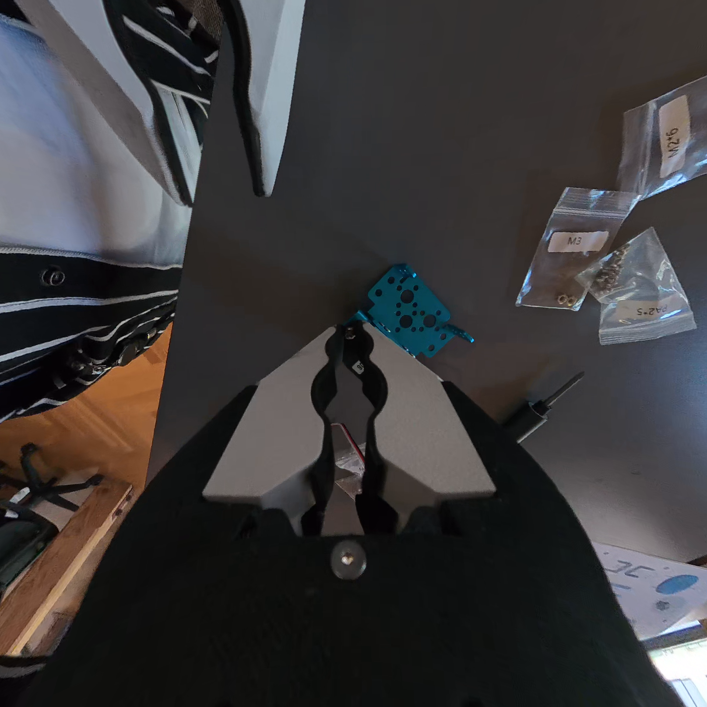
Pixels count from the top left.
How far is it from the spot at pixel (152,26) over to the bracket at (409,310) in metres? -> 0.304
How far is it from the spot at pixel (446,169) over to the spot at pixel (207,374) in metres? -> 0.202
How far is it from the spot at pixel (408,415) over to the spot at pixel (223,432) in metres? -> 0.051
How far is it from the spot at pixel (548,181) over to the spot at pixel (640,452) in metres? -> 0.241
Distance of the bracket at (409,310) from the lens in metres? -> 0.179
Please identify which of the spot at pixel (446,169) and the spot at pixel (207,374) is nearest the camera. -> spot at pixel (446,169)
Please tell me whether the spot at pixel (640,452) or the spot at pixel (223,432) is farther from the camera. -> spot at pixel (640,452)
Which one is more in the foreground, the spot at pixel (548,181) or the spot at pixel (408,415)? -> spot at pixel (408,415)
